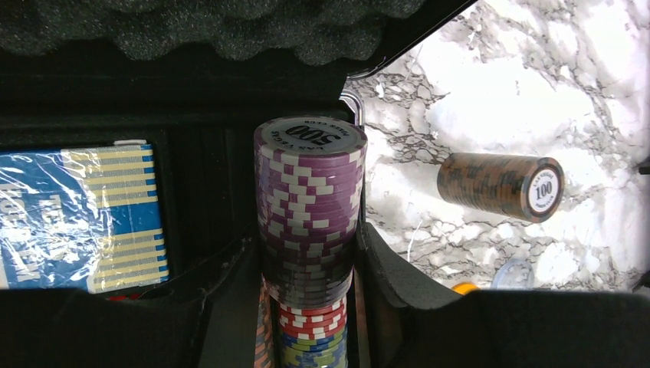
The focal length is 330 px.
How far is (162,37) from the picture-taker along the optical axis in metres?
0.12

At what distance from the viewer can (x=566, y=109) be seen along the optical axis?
29.3 centimetres

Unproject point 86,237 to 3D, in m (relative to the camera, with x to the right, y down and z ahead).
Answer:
(-0.103, 0.021, 0.140)

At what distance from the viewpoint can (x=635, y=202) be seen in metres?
0.37

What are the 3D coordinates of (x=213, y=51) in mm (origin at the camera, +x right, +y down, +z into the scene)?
(-46, -55, 134)

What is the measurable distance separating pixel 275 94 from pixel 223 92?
0.075 feet

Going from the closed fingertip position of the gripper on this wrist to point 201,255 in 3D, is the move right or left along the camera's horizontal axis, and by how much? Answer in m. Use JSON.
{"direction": "left", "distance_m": 0.059}

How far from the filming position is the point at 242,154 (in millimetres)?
176

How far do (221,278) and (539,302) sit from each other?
7.3cm

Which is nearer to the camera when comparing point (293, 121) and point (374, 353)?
point (374, 353)

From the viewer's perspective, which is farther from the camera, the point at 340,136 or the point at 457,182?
the point at 457,182

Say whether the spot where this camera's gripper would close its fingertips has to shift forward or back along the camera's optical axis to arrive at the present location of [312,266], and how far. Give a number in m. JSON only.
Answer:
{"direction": "back", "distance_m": 0.031}

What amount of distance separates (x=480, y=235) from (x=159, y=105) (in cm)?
25.4

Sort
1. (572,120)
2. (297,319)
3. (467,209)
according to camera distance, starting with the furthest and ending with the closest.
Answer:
(572,120)
(467,209)
(297,319)

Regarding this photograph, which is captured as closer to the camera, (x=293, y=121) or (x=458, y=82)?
(x=293, y=121)

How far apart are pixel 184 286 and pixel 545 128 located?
0.31 m

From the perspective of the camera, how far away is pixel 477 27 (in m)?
0.24

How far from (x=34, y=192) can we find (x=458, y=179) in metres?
0.23

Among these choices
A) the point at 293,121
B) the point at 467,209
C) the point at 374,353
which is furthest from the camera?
the point at 467,209

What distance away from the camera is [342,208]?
0.11 m

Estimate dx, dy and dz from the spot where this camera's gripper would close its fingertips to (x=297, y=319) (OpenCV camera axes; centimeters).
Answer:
(-0.9, 4.9, 2.3)

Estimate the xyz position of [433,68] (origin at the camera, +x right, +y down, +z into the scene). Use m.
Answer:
(0.073, -0.083, 0.230)

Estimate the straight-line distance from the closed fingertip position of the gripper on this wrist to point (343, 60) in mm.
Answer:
79

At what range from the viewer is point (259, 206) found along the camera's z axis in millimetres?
119

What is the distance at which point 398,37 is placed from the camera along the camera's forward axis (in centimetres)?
13.3

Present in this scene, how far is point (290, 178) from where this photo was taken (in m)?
0.10
